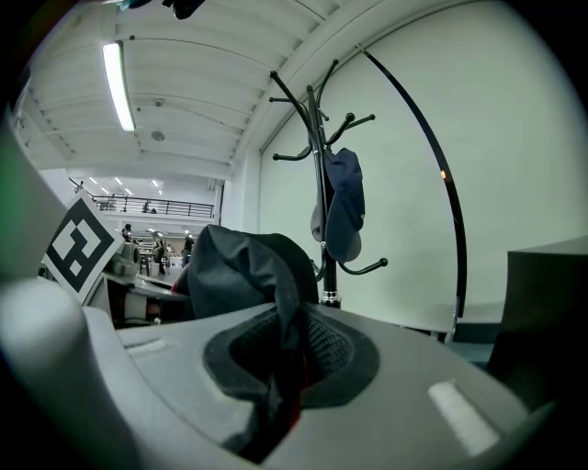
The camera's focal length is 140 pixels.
How far is the dark cloth @ x=245, y=273 to the spot at x=277, y=274? Measure in cm. Digits only.
3
How far is the spot at x=276, y=151 to the spot at x=239, y=262? Measure in cm. Digits only.
172
How far is the spot at x=251, y=144 to the spot at x=257, y=108? Measure in cm. Digits only.
54
How far is the spot at x=175, y=219 to the spot at x=277, y=168? Measure in cm. Digits only.
778
Please tell me the depth of the dark cloth @ x=245, y=273 as seen from the camera. Measure in cm. Digits only.
11
camera to the spot at x=277, y=168 longer than camera to the spot at x=277, y=274? Yes or no?
yes
which of the spot at x=276, y=151 and the spot at x=239, y=262 does the camera see from farther away
spot at x=276, y=151
Of the spot at x=251, y=144 and the spot at x=175, y=219, is the latter farther from the camera? Yes or no?
yes
